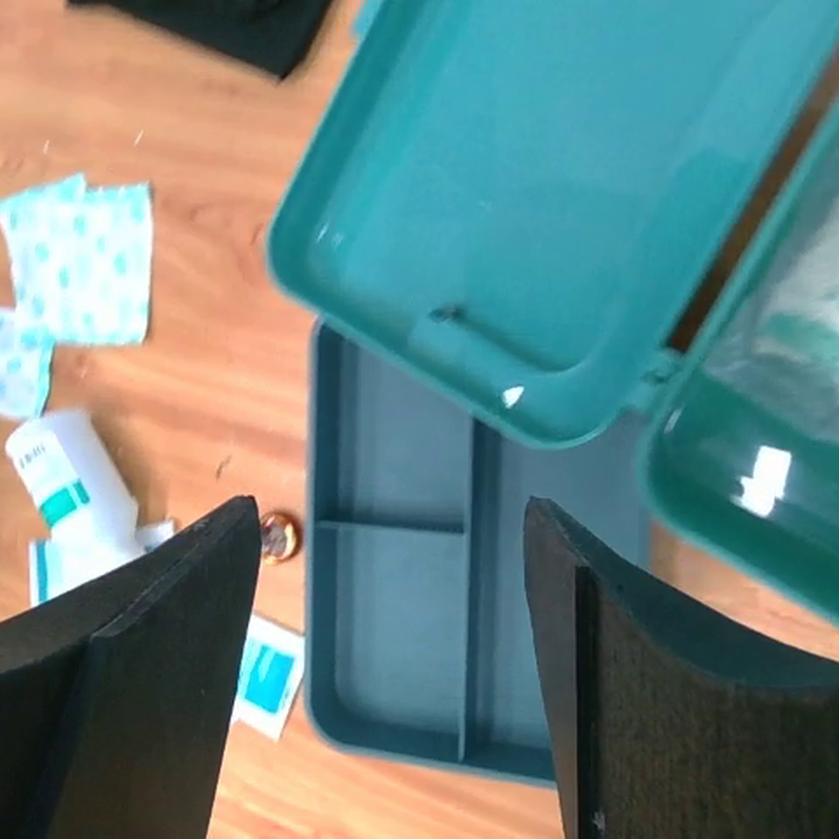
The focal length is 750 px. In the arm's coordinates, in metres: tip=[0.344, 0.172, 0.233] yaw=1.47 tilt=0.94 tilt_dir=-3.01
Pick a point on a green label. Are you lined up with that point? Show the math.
Green label: pixel (69, 499)
Where the gripper would land if it went straight down: (544, 473)
Offset right in the picture ≈ -0.236 m
Offset up in the picture ≈ -0.015 m
Picture right, in the arm's axes = (cos(yaw), sin(yaw)) = (cos(1.47), sin(1.47)) = (0.101, 0.995)
Picture up, in the arm's axes = (-sin(yaw), cos(yaw)) = (-0.995, 0.101)
Move = offset right · picture right + offset up · picture up = -0.236 · (0.101, 0.995) + (-0.015) · (-0.995, 0.101) = (-0.009, -0.236) m
New position = tip + move = (0.344, 0.172) + (-0.009, -0.236) = (0.335, -0.064) m
Distance to move = √((-0.009)² + (-0.236)²) = 0.236 m
Lined up (within 0.02 m)? 0.236 ≥ 0.02, so no
